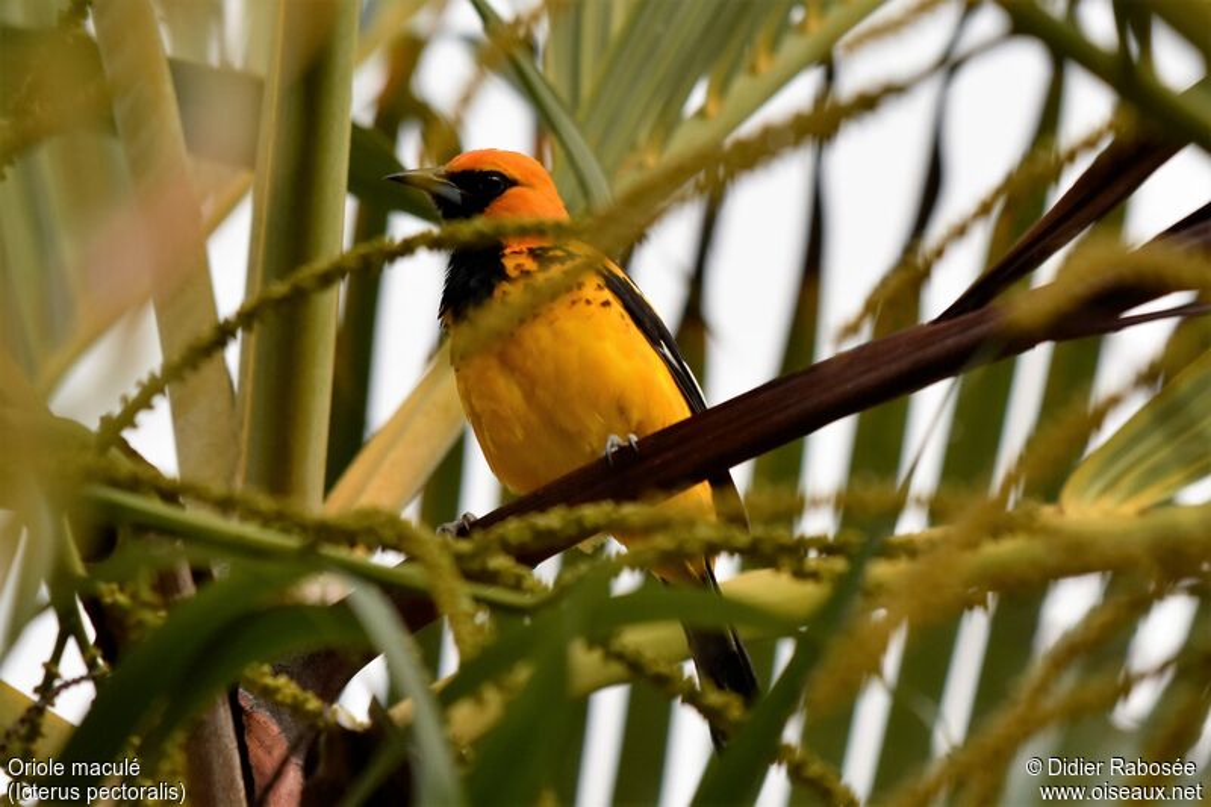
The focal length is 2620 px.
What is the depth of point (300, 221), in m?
0.58
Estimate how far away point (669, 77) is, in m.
0.67
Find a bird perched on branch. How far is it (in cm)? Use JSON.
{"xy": [565, 359], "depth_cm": 78.1}
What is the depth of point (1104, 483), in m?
0.53
